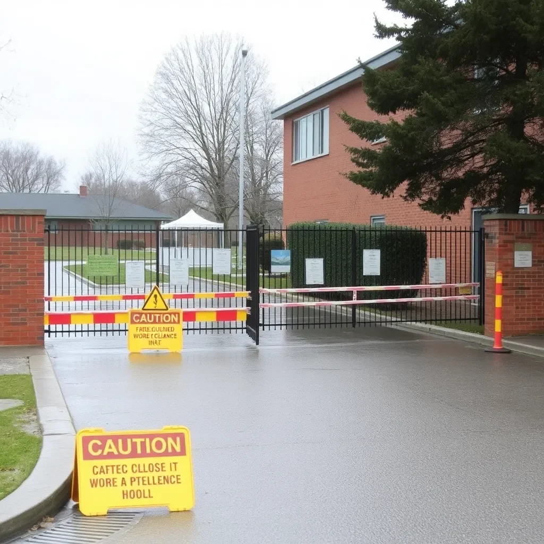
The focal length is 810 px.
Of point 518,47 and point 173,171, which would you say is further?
point 173,171

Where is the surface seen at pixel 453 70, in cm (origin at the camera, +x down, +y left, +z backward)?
(-374, -337, -1502)

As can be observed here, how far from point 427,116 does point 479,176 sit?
2.11m

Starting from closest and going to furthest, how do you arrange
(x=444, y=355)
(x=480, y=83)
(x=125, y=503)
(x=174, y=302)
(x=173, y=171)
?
(x=125, y=503) → (x=444, y=355) → (x=480, y=83) → (x=174, y=302) → (x=173, y=171)

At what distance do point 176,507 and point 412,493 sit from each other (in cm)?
167

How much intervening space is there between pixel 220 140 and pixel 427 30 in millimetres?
35058

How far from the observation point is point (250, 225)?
14.3 m

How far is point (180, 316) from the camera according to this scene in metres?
13.0

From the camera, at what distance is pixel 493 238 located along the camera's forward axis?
14.4 m

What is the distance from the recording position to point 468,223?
20953 millimetres

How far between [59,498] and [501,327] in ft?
33.6

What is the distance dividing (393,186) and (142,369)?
678 cm

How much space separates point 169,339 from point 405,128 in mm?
5553

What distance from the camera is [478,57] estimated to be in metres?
14.8

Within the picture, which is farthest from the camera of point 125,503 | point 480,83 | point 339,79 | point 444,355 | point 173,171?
point 173,171

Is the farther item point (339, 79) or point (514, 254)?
point (339, 79)

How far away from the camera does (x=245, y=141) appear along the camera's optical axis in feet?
170

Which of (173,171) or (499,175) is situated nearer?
(499,175)

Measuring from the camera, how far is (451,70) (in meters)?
15.0

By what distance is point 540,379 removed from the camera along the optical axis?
1050cm

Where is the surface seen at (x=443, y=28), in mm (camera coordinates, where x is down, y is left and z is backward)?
(-4619, -3259, -15336)

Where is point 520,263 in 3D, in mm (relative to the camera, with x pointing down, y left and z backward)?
(-147, -4426, -14414)

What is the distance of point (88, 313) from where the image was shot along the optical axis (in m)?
13.6
